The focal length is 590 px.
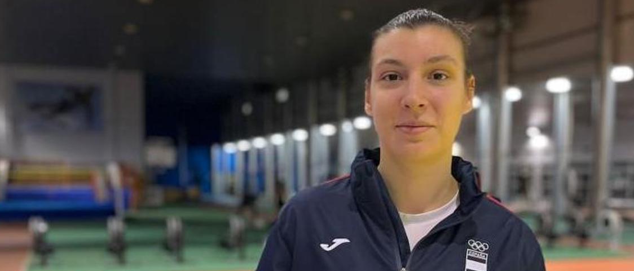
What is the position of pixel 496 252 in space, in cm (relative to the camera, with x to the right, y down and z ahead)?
(33, 21, 108)

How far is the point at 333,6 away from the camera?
11203 millimetres

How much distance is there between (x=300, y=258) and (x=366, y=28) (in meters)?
11.9

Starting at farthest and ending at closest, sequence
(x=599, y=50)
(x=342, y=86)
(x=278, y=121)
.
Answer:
(x=278, y=121) > (x=342, y=86) > (x=599, y=50)

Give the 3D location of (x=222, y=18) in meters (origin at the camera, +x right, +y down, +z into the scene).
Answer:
(-1.99, -2.45, 12.51)

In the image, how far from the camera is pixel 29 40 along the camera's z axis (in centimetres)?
1470

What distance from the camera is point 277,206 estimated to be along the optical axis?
11012 millimetres

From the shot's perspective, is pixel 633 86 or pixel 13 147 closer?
pixel 633 86

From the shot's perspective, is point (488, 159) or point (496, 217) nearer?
point (496, 217)

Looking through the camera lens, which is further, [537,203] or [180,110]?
[180,110]

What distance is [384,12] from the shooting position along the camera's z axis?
11111 mm

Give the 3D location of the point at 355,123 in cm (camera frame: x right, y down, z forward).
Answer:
(108, -34, 1684)

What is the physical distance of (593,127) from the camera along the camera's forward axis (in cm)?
1043

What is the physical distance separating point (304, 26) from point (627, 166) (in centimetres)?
960

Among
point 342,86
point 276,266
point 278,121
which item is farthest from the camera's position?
point 278,121

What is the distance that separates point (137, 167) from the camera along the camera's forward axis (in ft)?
65.7

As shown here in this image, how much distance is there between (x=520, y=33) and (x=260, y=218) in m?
7.07

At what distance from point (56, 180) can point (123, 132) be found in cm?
352

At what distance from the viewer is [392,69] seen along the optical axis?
1.07 meters

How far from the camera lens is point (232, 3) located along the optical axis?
11.3 m

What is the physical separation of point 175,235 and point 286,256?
6.76m

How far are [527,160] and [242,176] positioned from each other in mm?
15180

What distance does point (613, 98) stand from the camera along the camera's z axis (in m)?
10.2
